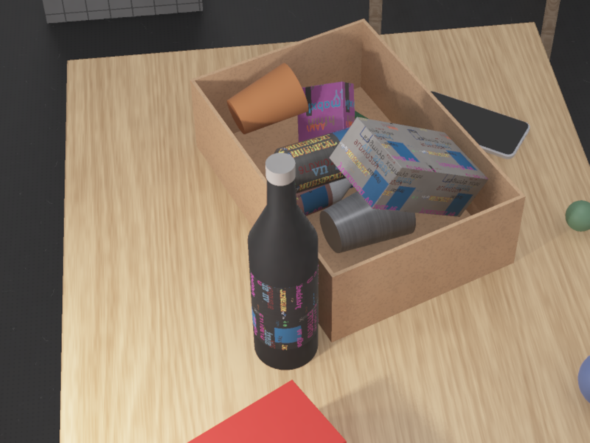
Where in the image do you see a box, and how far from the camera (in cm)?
[407, 168], 140.9 cm

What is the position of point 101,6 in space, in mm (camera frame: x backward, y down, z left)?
(-2930, -504, 454)

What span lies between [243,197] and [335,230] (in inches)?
5.60

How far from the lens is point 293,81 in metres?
1.582

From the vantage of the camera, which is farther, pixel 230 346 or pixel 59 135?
pixel 59 135

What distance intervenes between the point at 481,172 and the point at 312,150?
0.210 meters

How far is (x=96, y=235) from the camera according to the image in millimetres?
1599

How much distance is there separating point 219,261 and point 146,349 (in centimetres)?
15.8

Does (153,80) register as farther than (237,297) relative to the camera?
Yes

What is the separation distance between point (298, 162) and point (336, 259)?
136 millimetres

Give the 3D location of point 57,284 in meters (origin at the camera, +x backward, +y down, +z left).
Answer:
(-2.411, 0.122, 0.459)

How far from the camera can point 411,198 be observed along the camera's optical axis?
1.460 meters

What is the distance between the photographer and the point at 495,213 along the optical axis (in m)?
1.462

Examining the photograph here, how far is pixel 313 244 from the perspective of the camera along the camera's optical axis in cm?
132.7

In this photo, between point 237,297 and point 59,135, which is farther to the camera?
point 59,135

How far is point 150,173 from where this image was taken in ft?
5.490

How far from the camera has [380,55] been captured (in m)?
1.680

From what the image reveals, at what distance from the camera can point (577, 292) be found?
1524 millimetres
